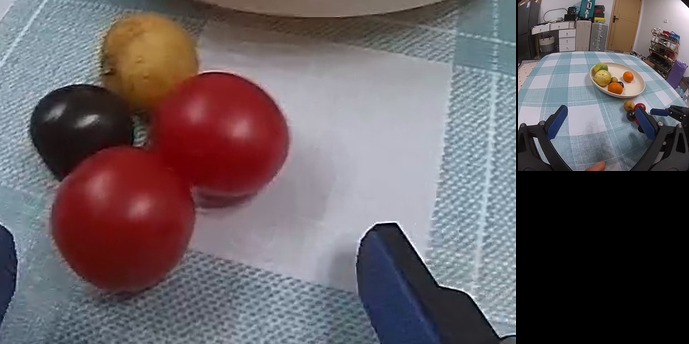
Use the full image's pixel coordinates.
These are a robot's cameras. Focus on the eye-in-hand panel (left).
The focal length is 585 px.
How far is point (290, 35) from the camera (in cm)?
17.9
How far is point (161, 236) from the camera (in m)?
0.118
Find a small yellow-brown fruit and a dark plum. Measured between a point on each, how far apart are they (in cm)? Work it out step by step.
Small yellow-brown fruit: at (149, 60), depth ~ 14.8 cm
Dark plum: at (79, 130), depth ~ 13.5 cm
Offset in the image plane ~ 2.3 cm
Depth offset = 14.8 - 13.5 = 1.3 cm
Total distance = sqrt(offset in the image plane**2 + depth offset**2) = sqrt(2.3**2 + 1.3**2) = 2.6 cm
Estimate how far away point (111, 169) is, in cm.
12.1
